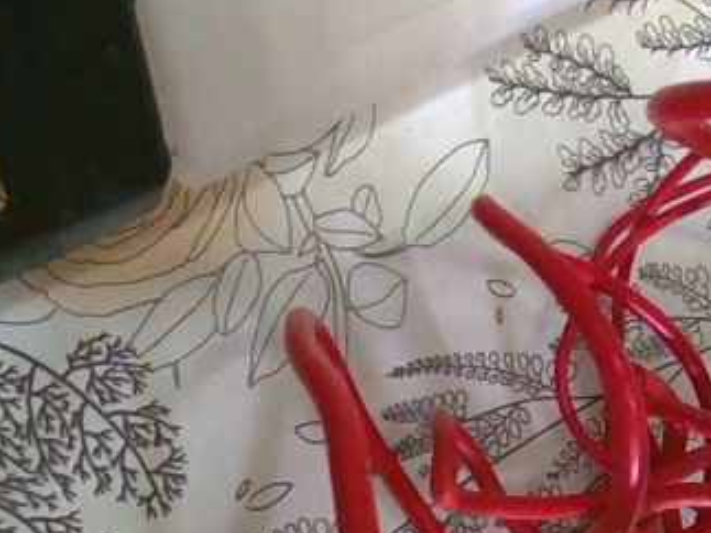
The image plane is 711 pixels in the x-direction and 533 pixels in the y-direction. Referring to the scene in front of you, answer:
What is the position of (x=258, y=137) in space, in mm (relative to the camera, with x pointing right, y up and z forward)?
(-9, 12, 82)

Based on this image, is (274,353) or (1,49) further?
(274,353)

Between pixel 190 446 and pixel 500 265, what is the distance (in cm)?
5.1

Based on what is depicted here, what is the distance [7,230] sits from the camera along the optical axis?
0.071 metres

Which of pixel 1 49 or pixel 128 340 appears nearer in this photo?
pixel 1 49

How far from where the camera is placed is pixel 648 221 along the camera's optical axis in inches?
5.27

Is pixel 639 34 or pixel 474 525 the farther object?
pixel 639 34

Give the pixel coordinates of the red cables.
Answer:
(683, 501)

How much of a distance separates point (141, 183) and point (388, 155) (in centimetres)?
5.2

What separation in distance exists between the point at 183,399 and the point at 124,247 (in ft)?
0.067

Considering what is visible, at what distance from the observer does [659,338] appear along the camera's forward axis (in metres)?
0.132

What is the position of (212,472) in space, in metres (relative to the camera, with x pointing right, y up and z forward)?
(-0.018, -0.026, 0.104)

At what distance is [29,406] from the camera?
9.9cm

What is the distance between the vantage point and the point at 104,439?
10.1 centimetres

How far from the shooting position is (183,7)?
70mm

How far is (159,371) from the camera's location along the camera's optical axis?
0.105 metres

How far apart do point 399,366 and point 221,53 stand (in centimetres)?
5.5

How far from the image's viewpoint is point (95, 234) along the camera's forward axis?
0.259 feet
